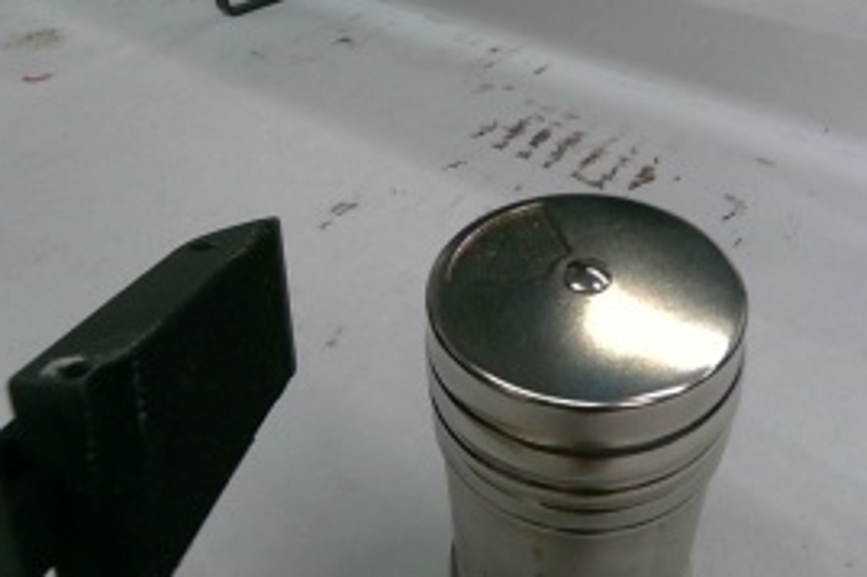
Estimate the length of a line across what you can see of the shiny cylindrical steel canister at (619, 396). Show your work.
Real size ≈ 3.7 cm
Endpoints: (433, 396), (736, 396)
Size in the image = 736 - 433 = 303 px
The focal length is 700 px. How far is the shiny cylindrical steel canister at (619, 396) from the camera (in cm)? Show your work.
Depth = focal length × real size / size in the image = 700 × 3.7 / 303 = 8.5 cm
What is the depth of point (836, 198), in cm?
24.0
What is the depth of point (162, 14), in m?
0.378
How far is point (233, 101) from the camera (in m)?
0.295
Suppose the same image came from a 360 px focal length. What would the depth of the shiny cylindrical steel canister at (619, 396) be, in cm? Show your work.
Depth = focal length × real size / size in the image = 360 × 3.7 / 303 = 4.4 cm
